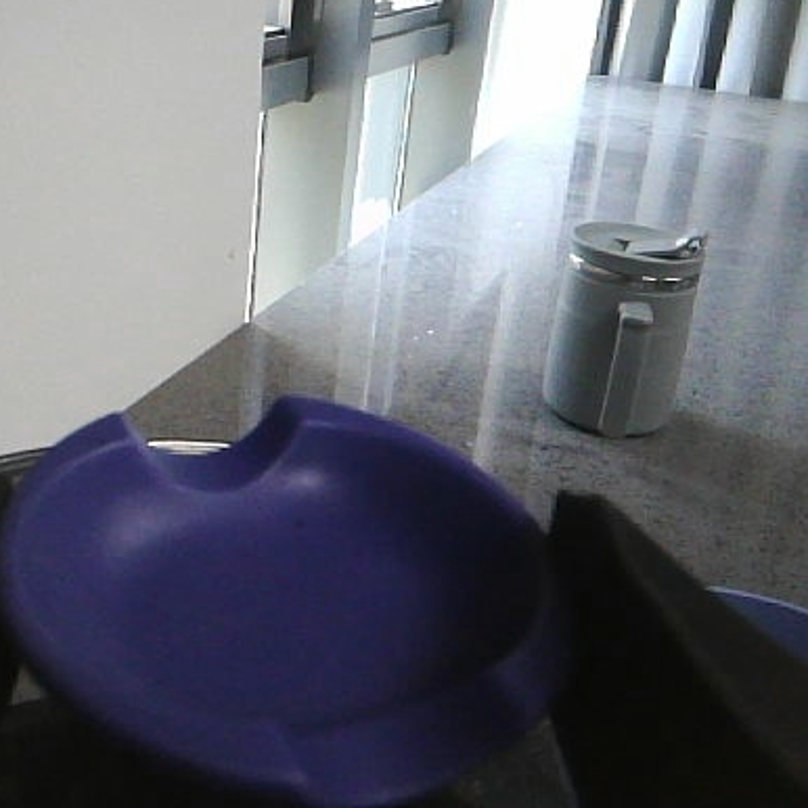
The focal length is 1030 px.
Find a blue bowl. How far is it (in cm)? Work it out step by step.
Pixel: (312, 614)
Edges: (5, 524), (565, 664)
Apparent size = √((565 − 5)² + (664 − 524)²) = 577 px
Actual size ≈ 5.3 cm
Depth = focal length × actual size / apparent size = 1030 × 5.3 / 577 = 9.5 cm
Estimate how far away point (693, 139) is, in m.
1.680
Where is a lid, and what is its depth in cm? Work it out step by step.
Pixel: (622, 248)
Edges: (572, 240), (702, 260)
Apparent size = √((702 − 572)² + (260 − 240)²) = 132 px
Actual size ≈ 8.0 cm
Depth = focal length × actual size / apparent size = 1030 × 8.0 / 132 = 62.4 cm
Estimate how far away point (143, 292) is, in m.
0.645
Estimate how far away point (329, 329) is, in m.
0.804
